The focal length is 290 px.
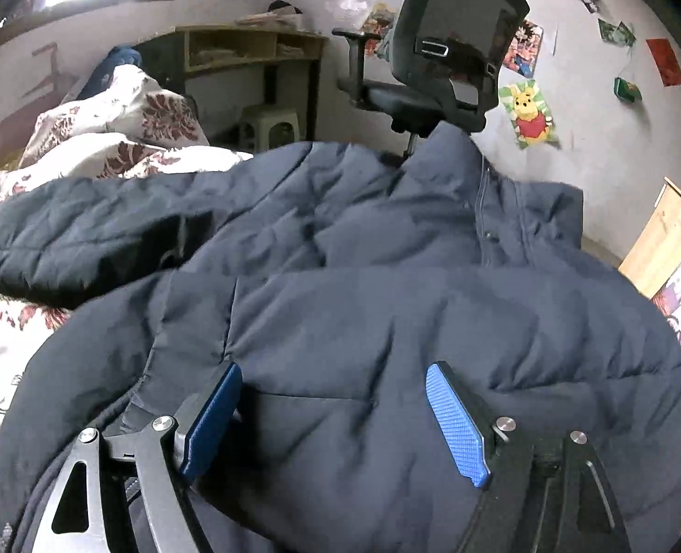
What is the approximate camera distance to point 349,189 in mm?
256

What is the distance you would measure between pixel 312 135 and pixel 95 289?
1.855 m

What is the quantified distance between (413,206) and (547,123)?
1.685m

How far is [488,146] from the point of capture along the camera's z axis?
56.10 inches

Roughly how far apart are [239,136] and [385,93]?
939mm

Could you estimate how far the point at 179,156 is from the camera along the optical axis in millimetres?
379

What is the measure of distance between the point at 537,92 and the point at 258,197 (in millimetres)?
1744

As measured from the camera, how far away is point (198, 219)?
0.205m

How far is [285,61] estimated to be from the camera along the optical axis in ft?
3.397

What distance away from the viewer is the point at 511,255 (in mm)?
232

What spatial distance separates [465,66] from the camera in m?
0.632

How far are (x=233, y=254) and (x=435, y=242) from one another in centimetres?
15.5

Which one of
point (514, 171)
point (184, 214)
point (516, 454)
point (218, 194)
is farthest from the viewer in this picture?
point (514, 171)

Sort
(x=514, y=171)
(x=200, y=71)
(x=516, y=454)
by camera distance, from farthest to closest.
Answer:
(x=514, y=171), (x=200, y=71), (x=516, y=454)

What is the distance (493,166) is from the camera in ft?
4.881

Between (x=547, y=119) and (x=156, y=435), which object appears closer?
(x=156, y=435)

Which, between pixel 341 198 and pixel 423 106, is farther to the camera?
pixel 423 106

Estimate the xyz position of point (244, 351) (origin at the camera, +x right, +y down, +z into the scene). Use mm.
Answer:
(-50, 39, 139)

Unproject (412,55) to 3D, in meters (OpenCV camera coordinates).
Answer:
(0.204, -0.618, 0.599)

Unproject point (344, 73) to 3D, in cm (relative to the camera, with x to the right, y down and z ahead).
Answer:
(3.5, -121.8, 139.9)

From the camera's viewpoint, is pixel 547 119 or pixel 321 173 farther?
pixel 547 119

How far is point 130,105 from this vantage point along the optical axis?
40.6 centimetres

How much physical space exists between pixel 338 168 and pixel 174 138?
42.8cm
